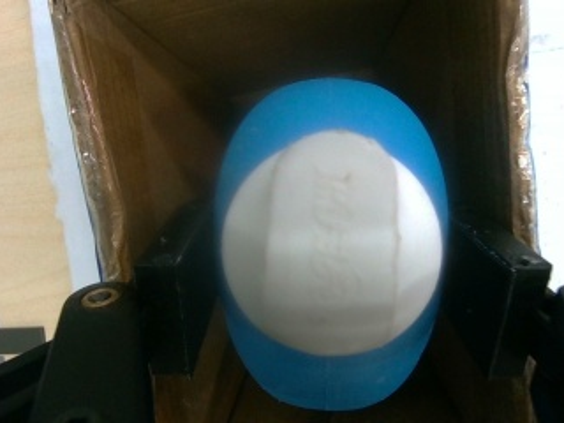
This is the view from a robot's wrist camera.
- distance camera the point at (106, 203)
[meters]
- 0.094 metres
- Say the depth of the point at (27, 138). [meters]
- 0.278 metres
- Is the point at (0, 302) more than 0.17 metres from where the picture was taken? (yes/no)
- Yes
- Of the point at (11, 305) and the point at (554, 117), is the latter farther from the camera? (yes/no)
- No
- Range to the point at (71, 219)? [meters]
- 0.276 metres
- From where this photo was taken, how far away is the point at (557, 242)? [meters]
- 0.234 metres
